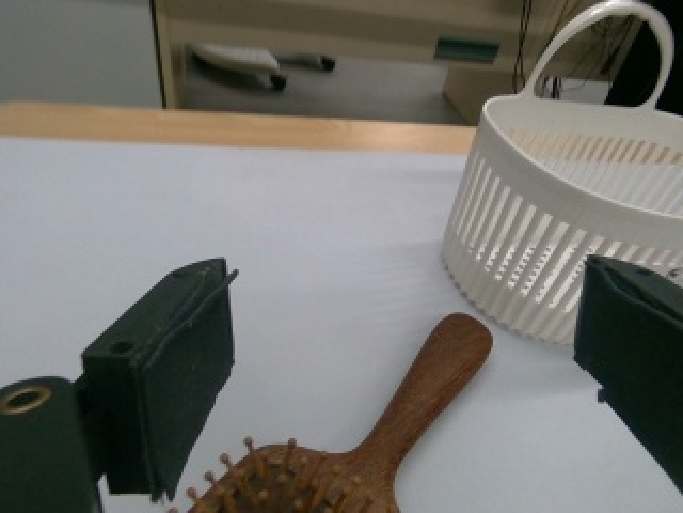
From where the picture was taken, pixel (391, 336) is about 24.9 cm away.
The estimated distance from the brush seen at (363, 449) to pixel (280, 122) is 33.2 cm.
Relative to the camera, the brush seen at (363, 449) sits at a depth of 18.5 cm.
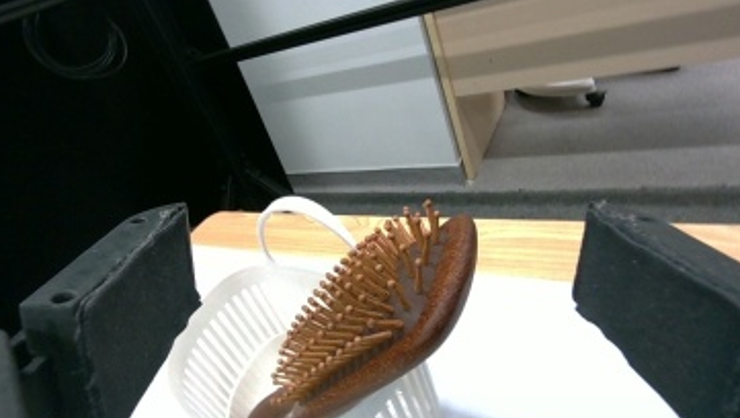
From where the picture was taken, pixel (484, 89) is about 138.6 cm away.
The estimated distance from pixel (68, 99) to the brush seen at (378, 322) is 142.3 cm.
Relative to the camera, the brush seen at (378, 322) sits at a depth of 16.9 cm.
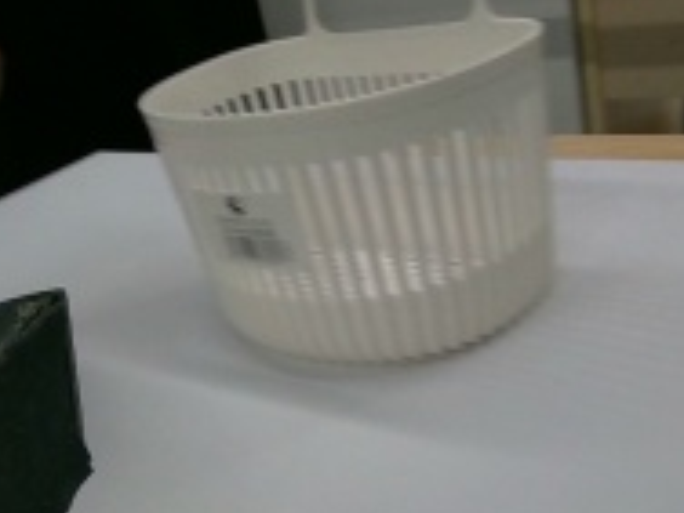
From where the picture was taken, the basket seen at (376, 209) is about 25.6 cm away.
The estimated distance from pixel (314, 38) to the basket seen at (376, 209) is 13.3 cm.
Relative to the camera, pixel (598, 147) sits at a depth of 49.8 cm.
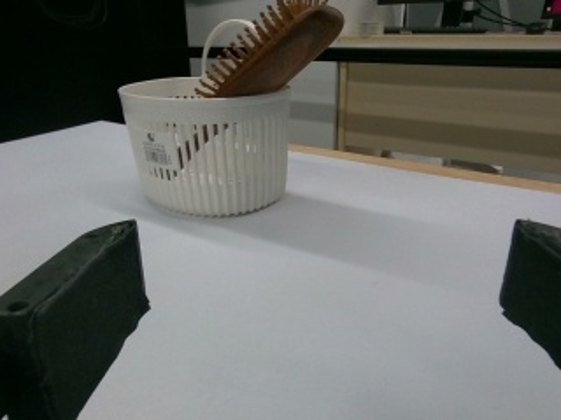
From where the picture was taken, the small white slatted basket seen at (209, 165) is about 30.6 cm away.
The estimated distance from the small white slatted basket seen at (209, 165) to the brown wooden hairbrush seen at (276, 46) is 10.5 cm.
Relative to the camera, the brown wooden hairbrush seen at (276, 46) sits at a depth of 25.4 cm.
